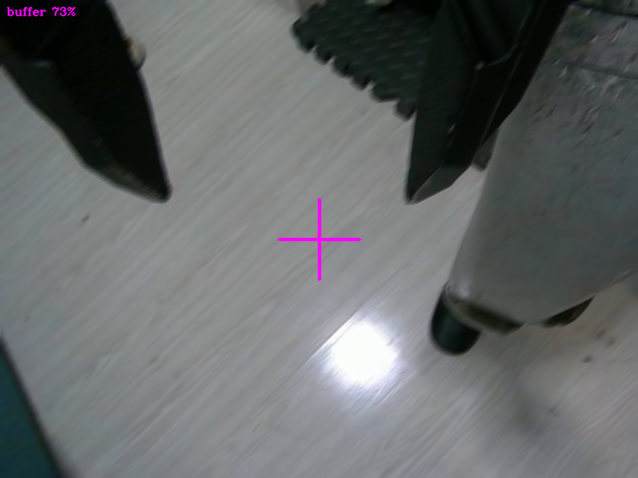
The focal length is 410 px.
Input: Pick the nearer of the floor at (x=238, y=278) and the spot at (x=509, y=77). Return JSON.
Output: {"estimate": "spot at (x=509, y=77)"}
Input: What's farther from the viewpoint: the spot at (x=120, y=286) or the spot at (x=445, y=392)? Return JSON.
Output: {"estimate": "spot at (x=120, y=286)"}
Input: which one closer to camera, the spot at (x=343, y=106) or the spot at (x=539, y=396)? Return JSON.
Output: {"estimate": "spot at (x=539, y=396)"}
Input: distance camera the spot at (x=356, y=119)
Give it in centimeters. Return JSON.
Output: {"estimate_cm": 69.3}
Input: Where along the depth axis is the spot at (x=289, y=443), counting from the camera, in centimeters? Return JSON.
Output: {"estimate_cm": 57.8}
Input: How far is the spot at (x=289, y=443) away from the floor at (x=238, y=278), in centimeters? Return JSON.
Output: {"estimate_cm": 26.1}
